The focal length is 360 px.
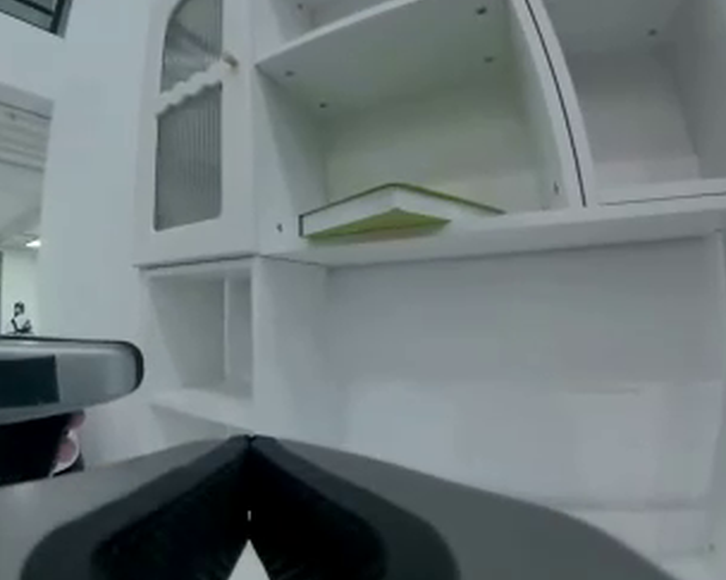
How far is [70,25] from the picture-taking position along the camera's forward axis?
1.434 meters

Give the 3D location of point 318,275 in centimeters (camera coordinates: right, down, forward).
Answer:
(-8.1, -2.6, 67.6)

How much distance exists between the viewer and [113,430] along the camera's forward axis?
1.031 metres

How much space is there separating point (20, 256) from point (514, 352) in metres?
6.529

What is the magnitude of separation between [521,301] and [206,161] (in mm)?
576

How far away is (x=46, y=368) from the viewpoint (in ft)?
0.335

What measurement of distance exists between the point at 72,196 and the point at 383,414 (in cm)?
153.9

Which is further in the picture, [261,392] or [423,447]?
[423,447]

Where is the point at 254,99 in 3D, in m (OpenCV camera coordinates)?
(-0.159, -0.305, 0.507)

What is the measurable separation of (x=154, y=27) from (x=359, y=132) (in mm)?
543

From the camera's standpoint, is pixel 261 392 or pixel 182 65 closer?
pixel 261 392

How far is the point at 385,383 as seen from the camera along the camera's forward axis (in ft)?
2.282

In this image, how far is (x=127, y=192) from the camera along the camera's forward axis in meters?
1.026

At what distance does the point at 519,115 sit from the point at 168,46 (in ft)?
2.331

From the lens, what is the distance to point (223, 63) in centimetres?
51.7

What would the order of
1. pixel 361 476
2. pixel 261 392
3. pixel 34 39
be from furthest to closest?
pixel 34 39 > pixel 261 392 > pixel 361 476

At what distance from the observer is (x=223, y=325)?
80.0 cm

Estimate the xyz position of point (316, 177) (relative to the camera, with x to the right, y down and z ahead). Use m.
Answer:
(-0.085, -0.222, 0.691)

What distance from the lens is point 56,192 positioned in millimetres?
1302

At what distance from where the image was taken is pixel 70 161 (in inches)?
49.06

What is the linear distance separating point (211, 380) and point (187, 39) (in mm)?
750

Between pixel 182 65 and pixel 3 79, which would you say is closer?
pixel 182 65

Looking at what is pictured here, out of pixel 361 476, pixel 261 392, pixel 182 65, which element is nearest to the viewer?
pixel 361 476
